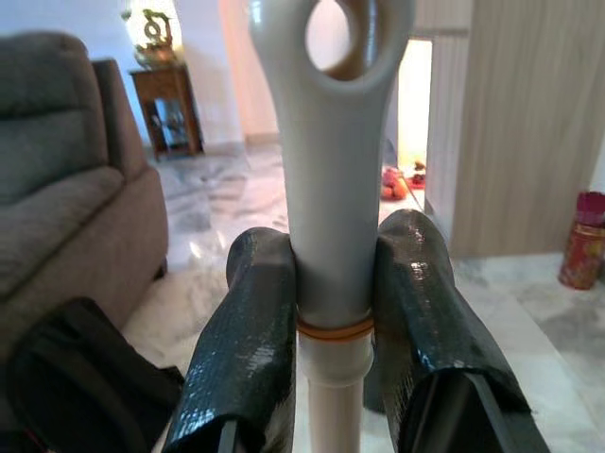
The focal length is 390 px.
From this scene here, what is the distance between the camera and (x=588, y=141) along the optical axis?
124.7cm

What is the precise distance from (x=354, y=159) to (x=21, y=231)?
1022mm

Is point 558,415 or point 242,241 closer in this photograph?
point 242,241

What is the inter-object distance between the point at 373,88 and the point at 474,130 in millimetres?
1322

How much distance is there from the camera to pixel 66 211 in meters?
0.945

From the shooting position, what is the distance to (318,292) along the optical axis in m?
0.088

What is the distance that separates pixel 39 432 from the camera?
0.792m

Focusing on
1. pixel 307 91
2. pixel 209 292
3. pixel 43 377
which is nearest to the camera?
pixel 307 91

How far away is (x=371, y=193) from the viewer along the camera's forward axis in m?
0.078

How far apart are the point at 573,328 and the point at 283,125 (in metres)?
1.344

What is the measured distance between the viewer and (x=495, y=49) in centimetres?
113.0

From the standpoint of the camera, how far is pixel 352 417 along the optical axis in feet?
0.399

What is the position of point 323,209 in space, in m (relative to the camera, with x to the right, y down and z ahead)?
(0.003, -0.003, 0.076)

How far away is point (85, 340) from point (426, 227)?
3.184ft

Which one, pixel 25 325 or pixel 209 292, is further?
pixel 209 292

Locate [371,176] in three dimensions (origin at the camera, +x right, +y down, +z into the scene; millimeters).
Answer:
(13, -9, 76)

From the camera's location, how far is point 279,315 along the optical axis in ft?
0.215

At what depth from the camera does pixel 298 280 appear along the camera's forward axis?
3.53 inches

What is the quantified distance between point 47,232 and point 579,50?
1.497 m

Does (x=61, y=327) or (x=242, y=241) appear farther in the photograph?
(x=61, y=327)

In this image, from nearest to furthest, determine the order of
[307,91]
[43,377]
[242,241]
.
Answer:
[307,91], [242,241], [43,377]

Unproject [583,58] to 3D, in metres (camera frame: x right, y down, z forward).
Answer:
(0.804, -0.485, 1.128)

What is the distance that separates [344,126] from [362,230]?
0.023 meters
